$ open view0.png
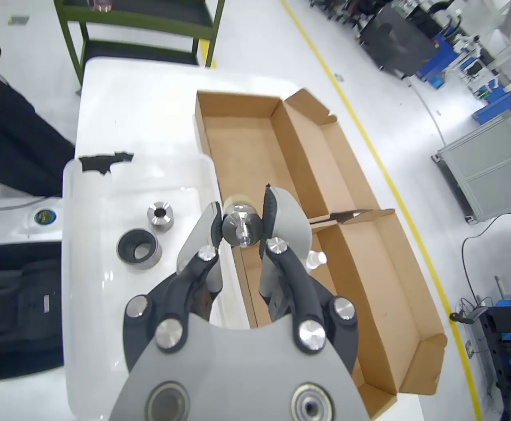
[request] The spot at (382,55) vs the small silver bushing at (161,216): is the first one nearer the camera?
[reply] nope
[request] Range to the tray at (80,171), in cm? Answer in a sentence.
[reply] The distance from the camera to the tray at (80,171) is 25.9 cm.
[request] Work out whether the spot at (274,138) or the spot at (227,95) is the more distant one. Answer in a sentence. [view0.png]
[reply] Depth comparison of the spot at (274,138) and the spot at (227,95): the farther is the spot at (274,138).
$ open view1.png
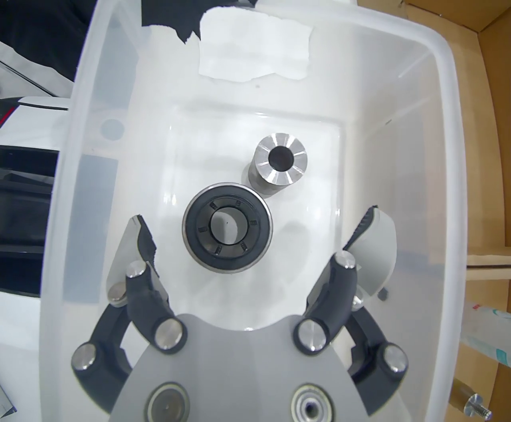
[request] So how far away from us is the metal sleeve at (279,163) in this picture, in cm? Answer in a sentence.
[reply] Looking through the camera, the metal sleeve at (279,163) is about 13.6 cm away.
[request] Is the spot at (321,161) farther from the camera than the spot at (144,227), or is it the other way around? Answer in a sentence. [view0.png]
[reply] Of the spot at (321,161) and the spot at (144,227), the one farther from the camera is the spot at (321,161).
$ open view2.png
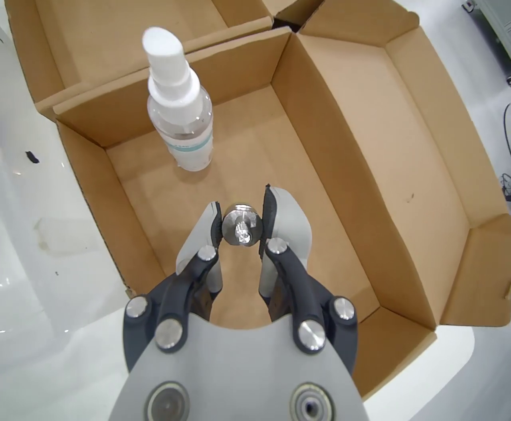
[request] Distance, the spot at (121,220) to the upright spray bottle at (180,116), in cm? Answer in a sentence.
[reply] The 3D distance between the spot at (121,220) and the upright spray bottle at (180,116) comes to 11.0 cm.
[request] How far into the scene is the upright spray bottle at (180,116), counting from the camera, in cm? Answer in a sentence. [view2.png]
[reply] Relative to the camera, the upright spray bottle at (180,116) sits at a depth of 10.6 cm.
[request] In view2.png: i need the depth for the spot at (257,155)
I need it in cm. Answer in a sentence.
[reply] The range from the camera to the spot at (257,155) is 21.9 cm.
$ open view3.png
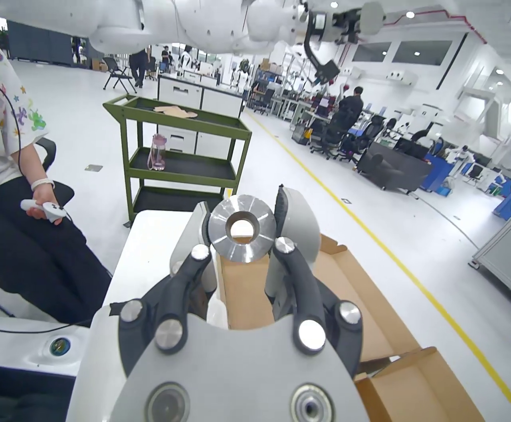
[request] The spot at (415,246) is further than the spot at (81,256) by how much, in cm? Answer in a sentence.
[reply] The additional distance from the camera to the spot at (415,246), beyond the spot at (81,256), is 124.7 cm.
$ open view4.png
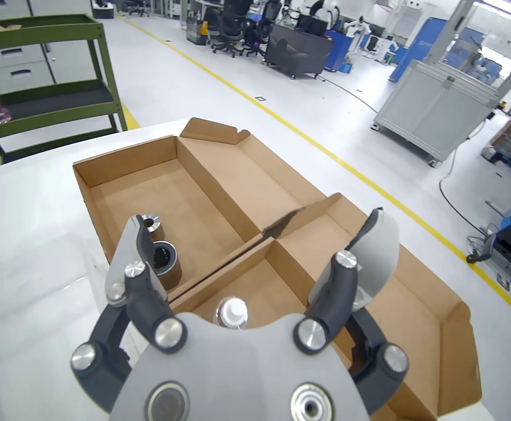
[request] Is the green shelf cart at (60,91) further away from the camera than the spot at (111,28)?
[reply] nope
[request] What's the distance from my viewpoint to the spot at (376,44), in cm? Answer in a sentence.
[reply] The distance between the lens and the spot at (376,44) is 437.4 cm.
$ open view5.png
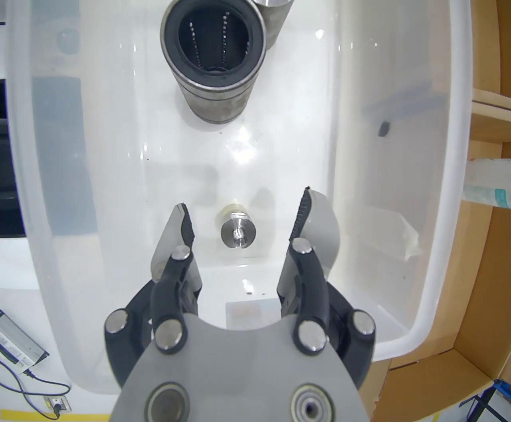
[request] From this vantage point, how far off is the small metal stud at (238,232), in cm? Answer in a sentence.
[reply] Measured from the camera, the small metal stud at (238,232) is 13.1 cm away.
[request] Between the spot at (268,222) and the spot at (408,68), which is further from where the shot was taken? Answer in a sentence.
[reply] Comparing the spot at (268,222) and the spot at (408,68), the more distant object is the spot at (268,222).
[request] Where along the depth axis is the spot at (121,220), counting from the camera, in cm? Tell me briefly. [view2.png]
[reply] The camera depth at the spot at (121,220) is 16.1 cm.
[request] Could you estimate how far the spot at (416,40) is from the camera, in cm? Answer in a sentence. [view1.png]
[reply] Along the camera's viewing axis, the spot at (416,40) is 9.8 cm out.
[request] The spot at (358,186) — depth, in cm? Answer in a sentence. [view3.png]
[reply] The spot at (358,186) appears at a camera distance of 289.8 cm.
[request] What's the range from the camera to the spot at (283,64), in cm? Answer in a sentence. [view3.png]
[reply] The spot at (283,64) lies at roughly 540.1 cm from the camera.
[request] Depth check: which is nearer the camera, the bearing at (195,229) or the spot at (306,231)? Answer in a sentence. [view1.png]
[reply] Depth-wise, of the bearing at (195,229) and the spot at (306,231), the nearer is the bearing at (195,229).
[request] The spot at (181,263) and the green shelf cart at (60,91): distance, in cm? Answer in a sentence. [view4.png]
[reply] The distance separating the spot at (181,263) and the green shelf cart at (60,91) is roughly 122.8 cm.
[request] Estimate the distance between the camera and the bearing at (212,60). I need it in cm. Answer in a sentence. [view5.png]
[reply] The range from the camera to the bearing at (212,60) is 13.3 cm.
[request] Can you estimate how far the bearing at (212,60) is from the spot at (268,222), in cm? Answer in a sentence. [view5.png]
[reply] In the real scene, the spot at (268,222) and the bearing at (212,60) are separated by 13.8 cm, point to point.
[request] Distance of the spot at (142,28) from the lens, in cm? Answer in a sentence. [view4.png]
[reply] The spot at (142,28) has a depth from the camera of 349.3 cm.
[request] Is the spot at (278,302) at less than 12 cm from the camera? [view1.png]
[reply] nope
